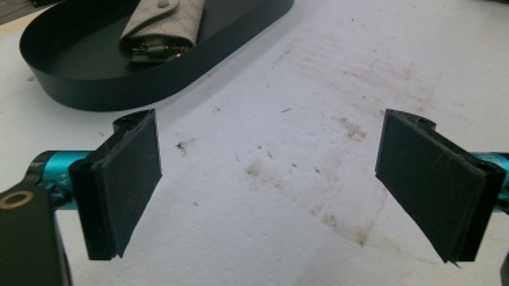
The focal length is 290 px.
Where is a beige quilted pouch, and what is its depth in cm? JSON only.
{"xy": [161, 30], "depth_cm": 24.2}
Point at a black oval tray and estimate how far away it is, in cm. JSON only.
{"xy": [99, 71], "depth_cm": 24.6}
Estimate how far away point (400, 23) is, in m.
0.303
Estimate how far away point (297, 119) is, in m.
0.206
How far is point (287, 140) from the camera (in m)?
0.193
